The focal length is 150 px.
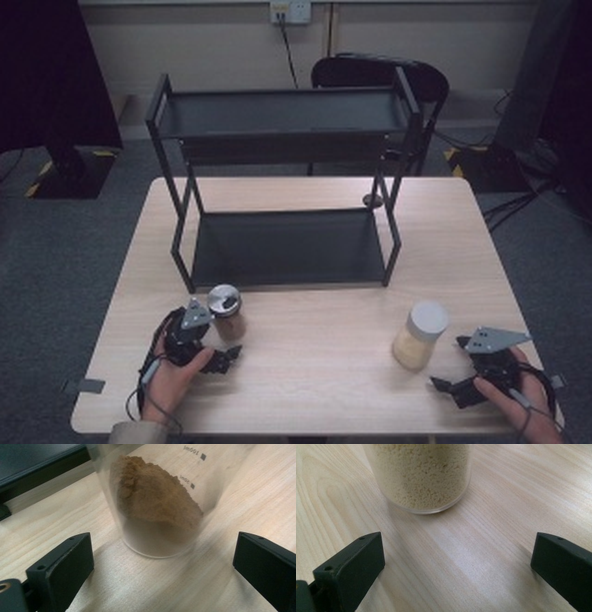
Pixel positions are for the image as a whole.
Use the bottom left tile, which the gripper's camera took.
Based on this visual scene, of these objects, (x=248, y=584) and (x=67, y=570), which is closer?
(x=67, y=570)

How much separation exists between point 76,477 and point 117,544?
0.087 meters

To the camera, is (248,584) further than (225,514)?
No

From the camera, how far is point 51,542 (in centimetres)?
12.4

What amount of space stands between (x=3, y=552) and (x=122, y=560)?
3.76 inches

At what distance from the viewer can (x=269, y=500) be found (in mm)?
147

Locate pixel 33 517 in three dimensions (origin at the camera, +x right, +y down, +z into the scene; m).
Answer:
(-0.103, -0.010, 0.135)

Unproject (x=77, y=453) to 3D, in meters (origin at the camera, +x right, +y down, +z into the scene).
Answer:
(-0.069, -0.073, 0.148)

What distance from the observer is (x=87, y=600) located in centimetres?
10.5

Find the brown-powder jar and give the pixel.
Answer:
[157,503]

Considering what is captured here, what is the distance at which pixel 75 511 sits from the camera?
0.138 metres

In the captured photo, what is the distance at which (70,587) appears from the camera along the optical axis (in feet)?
0.227

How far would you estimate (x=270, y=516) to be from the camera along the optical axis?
13.8 cm

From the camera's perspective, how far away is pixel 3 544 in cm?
12.3

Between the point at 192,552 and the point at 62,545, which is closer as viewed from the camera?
the point at 62,545

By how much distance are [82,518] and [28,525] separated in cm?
4.6

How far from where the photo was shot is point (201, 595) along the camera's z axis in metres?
0.108

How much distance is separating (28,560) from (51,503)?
0.055 meters
